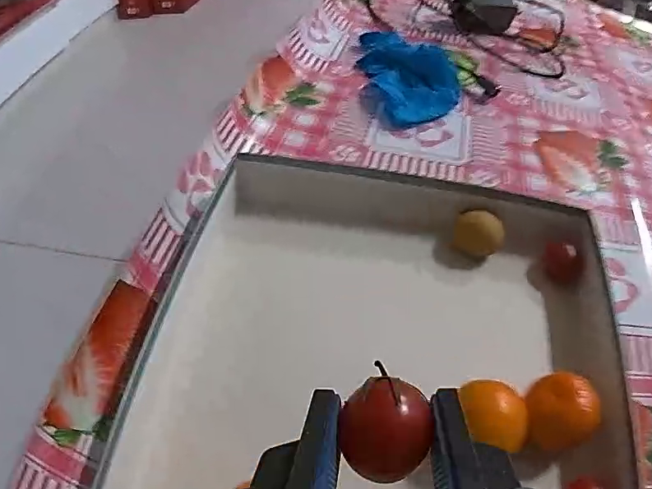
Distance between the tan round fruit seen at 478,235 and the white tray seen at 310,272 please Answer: Looks like 9.3 cm.
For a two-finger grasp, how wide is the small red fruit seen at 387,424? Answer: roughly 2.2 cm
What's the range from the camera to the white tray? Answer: 26.9 cm or so.
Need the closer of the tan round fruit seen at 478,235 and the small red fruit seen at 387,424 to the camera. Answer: The small red fruit is closer.
